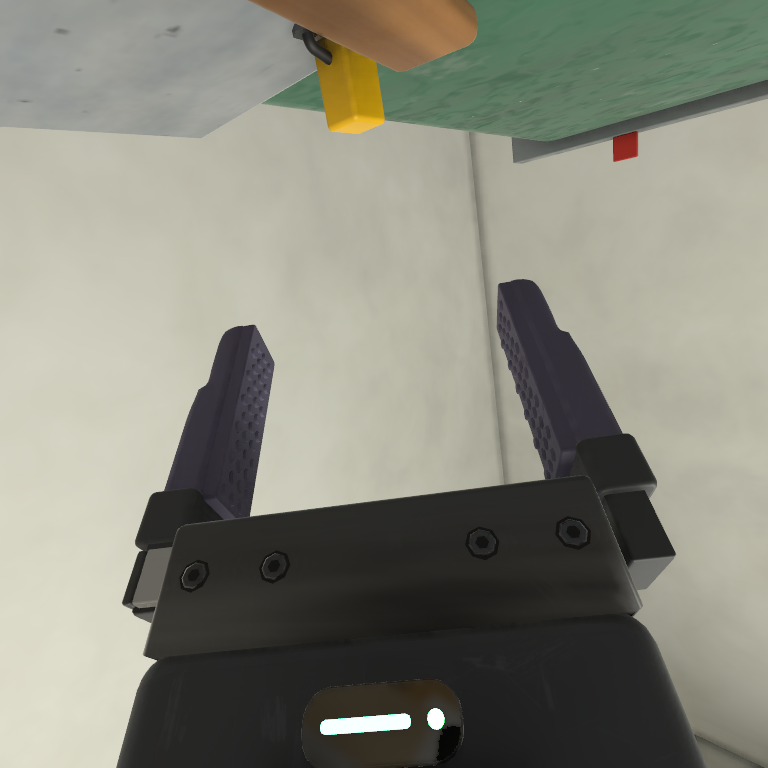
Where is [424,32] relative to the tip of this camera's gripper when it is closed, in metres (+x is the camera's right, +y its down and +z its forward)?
(0.018, -0.127, 0.051)

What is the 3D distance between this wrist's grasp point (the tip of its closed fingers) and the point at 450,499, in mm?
71

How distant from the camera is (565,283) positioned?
127.8 centimetres

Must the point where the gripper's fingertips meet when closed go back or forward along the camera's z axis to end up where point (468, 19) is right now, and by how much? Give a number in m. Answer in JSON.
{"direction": "forward", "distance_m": 0.058}

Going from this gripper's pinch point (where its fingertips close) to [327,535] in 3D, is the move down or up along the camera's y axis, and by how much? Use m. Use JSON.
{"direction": "down", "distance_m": 0.041}

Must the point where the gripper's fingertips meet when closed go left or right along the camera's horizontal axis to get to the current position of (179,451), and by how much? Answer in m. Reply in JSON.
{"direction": "left", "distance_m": 0.044}

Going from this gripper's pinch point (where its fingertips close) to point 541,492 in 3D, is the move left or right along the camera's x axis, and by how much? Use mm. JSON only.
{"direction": "right", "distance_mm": 26}

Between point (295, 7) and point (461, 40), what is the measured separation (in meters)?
0.085

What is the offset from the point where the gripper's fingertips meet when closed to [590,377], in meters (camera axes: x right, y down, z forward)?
(0.045, 0.016, -0.036)

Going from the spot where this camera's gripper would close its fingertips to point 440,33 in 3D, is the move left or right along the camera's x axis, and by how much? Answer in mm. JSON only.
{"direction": "right", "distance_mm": 25}

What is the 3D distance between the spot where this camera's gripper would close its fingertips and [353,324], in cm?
87.1

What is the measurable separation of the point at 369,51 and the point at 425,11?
0.109 ft

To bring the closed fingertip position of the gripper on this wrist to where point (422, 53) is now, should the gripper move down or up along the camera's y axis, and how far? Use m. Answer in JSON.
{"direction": "up", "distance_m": 0.134}

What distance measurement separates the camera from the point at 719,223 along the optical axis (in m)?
1.017

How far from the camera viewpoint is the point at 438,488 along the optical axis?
1.313 meters

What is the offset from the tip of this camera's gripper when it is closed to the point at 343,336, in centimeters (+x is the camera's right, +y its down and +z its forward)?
(-8.8, -8.8, 83.9)

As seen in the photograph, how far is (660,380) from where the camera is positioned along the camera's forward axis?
1.209 metres

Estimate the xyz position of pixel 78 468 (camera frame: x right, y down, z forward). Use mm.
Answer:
(-420, 116, 601)

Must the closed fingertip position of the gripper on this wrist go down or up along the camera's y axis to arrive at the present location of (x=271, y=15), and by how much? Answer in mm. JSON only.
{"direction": "up", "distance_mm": 159}
